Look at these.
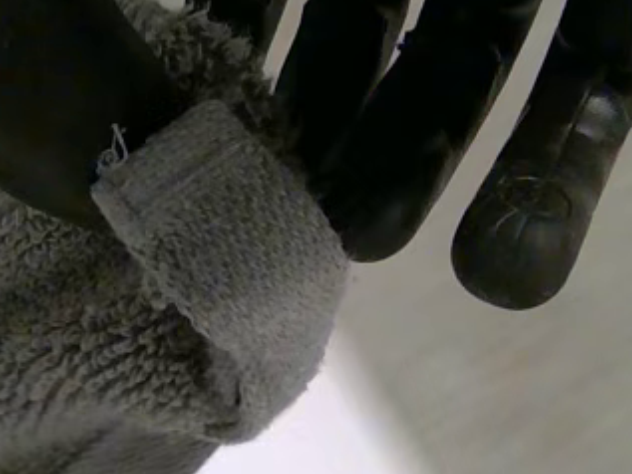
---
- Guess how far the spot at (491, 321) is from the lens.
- approximately 0.584 meters
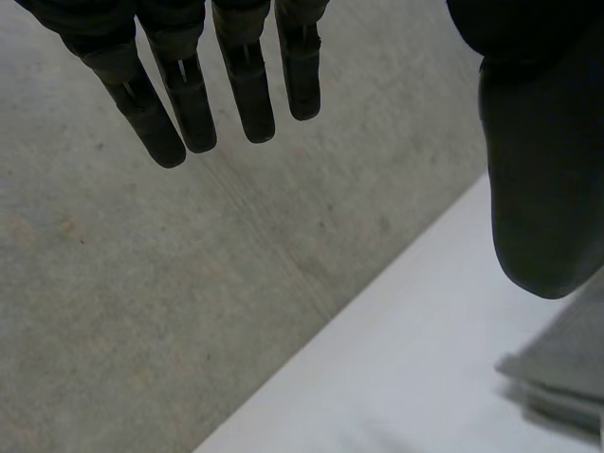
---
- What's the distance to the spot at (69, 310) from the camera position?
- approximately 0.532 meters
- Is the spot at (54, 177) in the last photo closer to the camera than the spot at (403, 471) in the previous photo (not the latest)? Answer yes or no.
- yes
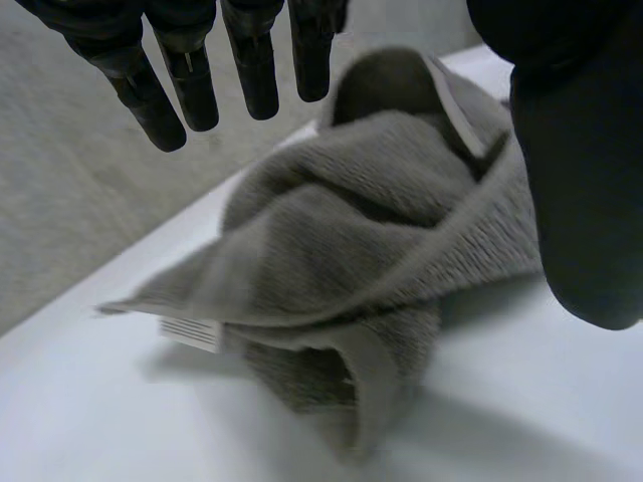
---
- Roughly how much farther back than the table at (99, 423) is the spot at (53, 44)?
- approximately 0.226 meters
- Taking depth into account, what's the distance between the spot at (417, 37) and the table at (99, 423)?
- approximately 1.051 meters
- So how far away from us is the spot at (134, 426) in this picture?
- approximately 0.302 meters
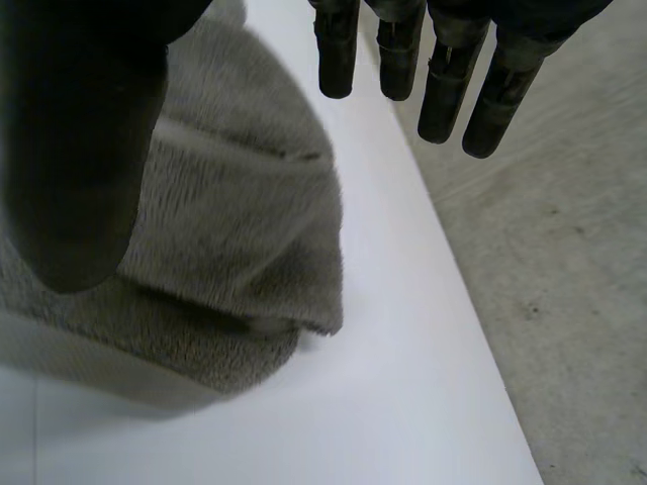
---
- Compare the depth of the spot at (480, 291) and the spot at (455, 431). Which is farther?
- the spot at (480, 291)
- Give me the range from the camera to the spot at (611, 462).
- approximately 0.460 meters
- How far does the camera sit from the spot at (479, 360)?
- approximately 0.527 meters
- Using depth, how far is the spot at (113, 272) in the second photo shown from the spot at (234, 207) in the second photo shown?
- approximately 0.202 meters
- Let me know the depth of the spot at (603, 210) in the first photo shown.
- approximately 0.544 meters
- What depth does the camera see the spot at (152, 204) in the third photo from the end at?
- approximately 0.552 meters
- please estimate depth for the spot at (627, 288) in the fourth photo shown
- approximately 0.467 meters
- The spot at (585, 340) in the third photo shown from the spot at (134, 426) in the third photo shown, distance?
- approximately 0.314 meters
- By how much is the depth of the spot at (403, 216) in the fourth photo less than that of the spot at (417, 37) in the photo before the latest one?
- 0.443 meters
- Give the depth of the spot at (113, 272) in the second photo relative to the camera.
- approximately 0.544 meters
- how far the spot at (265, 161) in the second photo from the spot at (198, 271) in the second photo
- approximately 0.202 meters
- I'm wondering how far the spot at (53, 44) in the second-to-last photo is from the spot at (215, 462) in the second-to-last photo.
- approximately 0.594 meters
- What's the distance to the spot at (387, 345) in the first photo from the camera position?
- approximately 0.617 meters
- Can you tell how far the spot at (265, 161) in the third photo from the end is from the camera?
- approximately 0.598 meters
